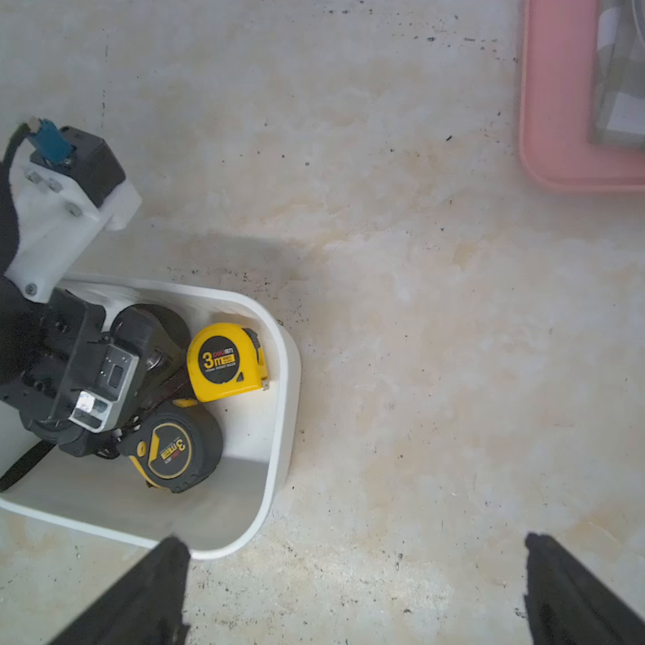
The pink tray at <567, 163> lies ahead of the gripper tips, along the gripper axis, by 23.3 centimeters.
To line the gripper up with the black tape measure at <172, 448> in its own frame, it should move 13.7 centimeters left and 10.9 centimeters down.
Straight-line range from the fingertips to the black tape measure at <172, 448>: 22.9 centimeters.
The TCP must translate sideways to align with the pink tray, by 14.8 centimeters right.
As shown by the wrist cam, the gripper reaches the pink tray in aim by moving up.
